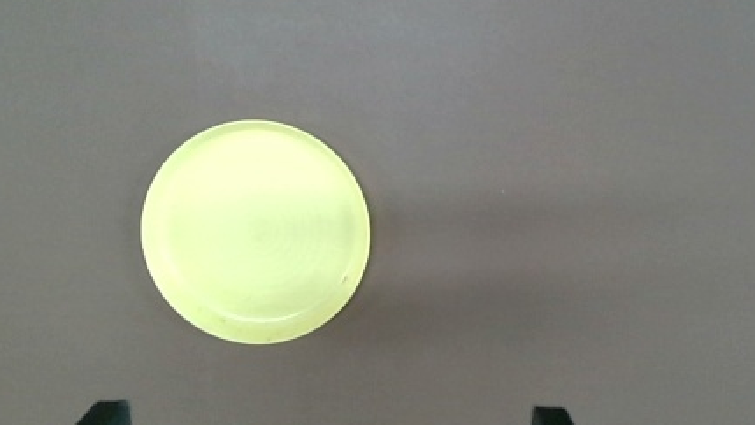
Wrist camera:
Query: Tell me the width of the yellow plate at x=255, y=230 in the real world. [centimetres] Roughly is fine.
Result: Approx. 19 cm
